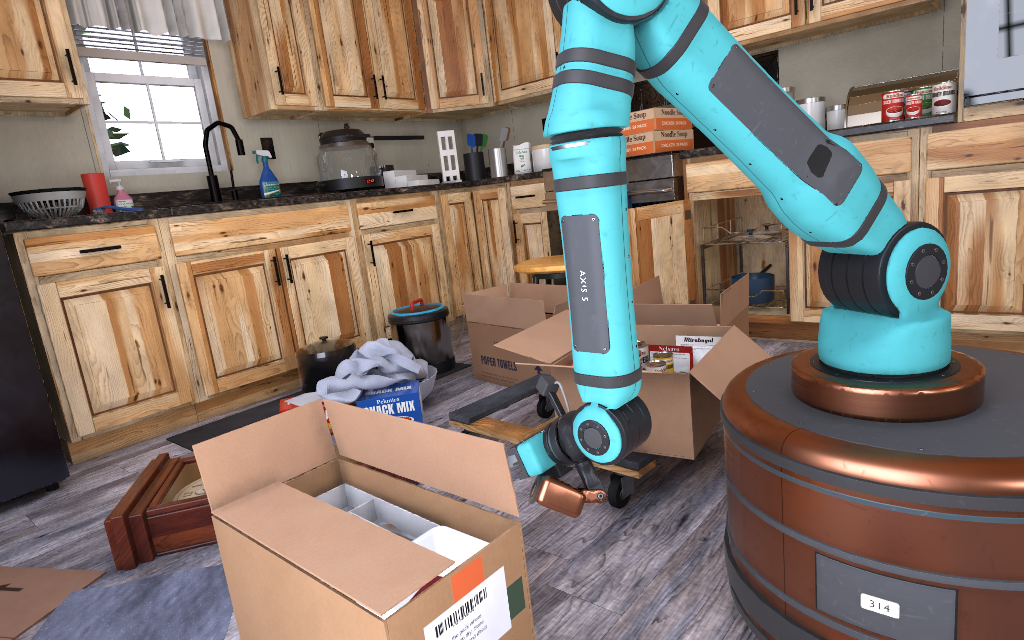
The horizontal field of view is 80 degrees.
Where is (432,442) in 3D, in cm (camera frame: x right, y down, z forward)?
(-13.6, 21.0, 104.5)

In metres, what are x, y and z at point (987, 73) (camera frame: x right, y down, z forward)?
(1.623, -0.841, 2.078)

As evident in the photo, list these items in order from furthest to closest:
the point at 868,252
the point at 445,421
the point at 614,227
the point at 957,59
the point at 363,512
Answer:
the point at 957,59 → the point at 445,421 → the point at 363,512 → the point at 868,252 → the point at 614,227

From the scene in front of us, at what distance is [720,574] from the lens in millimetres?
1256

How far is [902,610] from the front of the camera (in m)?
0.780

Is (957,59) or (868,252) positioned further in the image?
(957,59)

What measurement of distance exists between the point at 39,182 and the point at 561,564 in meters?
2.747

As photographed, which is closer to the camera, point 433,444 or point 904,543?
point 904,543

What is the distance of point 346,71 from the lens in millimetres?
3385

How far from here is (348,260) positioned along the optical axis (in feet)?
10.172

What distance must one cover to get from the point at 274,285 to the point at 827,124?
8.795ft

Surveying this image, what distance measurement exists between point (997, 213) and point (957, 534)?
77.35 inches

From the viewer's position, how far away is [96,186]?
2643mm

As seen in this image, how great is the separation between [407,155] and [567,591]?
11.311 feet

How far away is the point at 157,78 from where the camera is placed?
3010 mm

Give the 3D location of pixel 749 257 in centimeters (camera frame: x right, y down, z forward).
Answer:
(131.5, -34.6, 337.1)

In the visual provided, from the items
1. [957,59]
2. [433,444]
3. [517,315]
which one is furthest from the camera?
[957,59]

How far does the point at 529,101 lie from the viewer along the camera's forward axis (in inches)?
157.13

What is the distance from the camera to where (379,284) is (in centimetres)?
326.3

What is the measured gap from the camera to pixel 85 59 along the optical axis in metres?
2.805

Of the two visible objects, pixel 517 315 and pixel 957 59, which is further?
pixel 957 59

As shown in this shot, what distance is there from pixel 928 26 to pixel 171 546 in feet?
11.341

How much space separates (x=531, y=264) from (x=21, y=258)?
6.404 feet
